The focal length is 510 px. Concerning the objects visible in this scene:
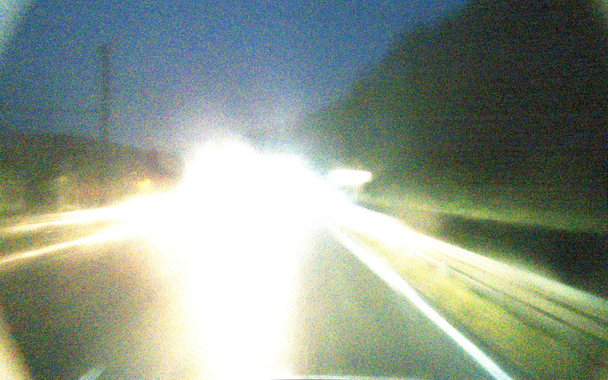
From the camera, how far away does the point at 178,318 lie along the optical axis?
608 cm

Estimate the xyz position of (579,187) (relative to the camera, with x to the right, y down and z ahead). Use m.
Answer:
(5.88, 0.01, 11.09)

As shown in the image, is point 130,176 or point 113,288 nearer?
point 113,288

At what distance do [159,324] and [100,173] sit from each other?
24.8 meters

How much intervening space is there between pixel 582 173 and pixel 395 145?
21.7 m

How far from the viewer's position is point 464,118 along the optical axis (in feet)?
70.5

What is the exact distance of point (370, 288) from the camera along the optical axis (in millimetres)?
7927

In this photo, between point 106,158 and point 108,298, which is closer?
point 108,298

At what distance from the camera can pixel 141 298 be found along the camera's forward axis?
686cm

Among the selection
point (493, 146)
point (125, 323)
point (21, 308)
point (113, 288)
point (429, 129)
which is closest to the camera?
point (125, 323)

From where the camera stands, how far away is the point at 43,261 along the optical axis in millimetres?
10173

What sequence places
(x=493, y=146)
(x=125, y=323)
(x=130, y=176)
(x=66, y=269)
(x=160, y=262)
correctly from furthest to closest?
(x=130, y=176), (x=493, y=146), (x=160, y=262), (x=66, y=269), (x=125, y=323)

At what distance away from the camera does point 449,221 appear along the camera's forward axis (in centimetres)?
1521

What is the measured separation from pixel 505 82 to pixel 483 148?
369cm

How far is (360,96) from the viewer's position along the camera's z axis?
1301 inches

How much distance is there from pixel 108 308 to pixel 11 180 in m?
69.0

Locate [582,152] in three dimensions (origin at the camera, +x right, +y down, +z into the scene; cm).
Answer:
(614, -74, 1147)

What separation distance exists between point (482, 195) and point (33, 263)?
12174mm

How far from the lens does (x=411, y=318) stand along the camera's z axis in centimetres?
618

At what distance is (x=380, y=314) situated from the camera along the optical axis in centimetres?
639

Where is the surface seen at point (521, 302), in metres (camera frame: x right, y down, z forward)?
(2.45, 1.27, 5.89)

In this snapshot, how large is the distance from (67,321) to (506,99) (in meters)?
16.5

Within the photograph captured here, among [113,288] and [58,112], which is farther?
[58,112]
